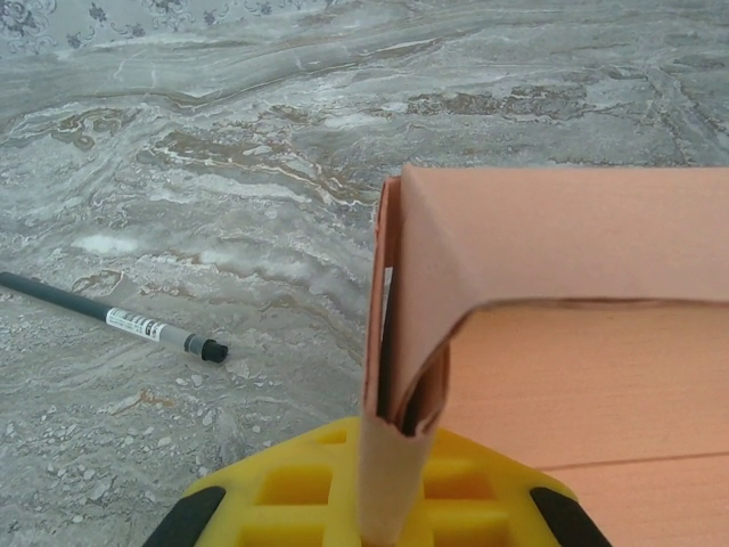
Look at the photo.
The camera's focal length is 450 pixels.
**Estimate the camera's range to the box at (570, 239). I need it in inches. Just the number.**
2.0

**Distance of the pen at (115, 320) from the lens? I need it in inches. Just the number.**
7.0

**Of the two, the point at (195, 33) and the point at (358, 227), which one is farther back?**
point at (195, 33)

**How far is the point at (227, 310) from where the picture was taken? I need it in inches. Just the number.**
7.4

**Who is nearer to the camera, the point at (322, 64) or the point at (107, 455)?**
point at (107, 455)

